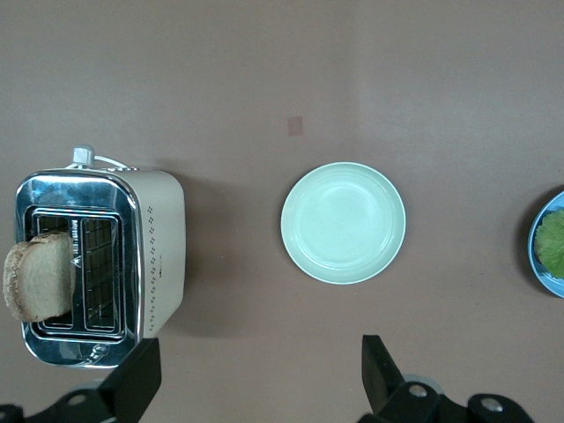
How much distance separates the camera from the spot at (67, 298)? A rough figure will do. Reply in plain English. The spot at (67, 298) lies at roughly 42 centimeters from the camera.
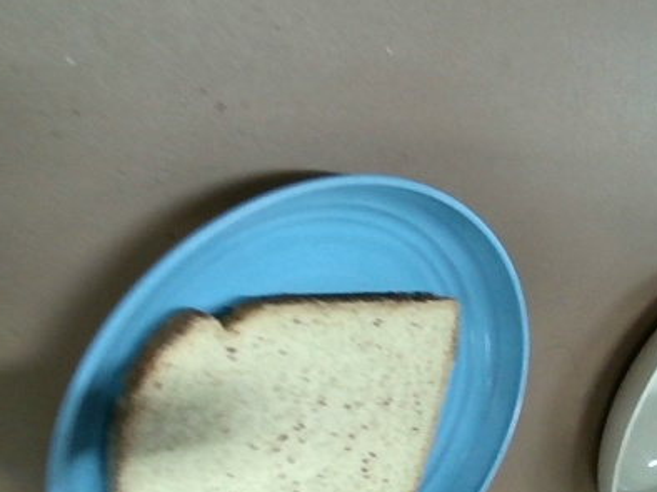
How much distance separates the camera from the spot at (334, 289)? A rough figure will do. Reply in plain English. The spot at (334, 289) lies at roughly 25 centimeters from the camera.
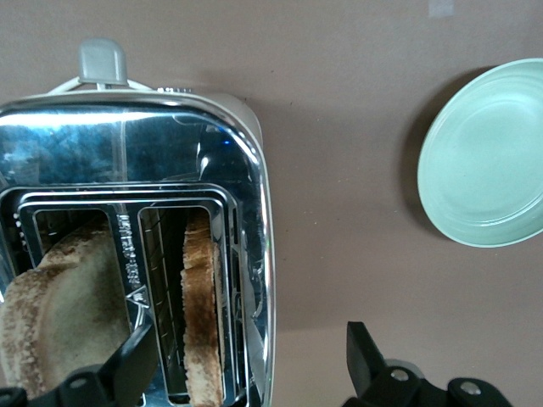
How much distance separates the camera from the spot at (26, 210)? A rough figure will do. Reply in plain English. The spot at (26, 210) lies at roughly 16 centimeters from the camera.
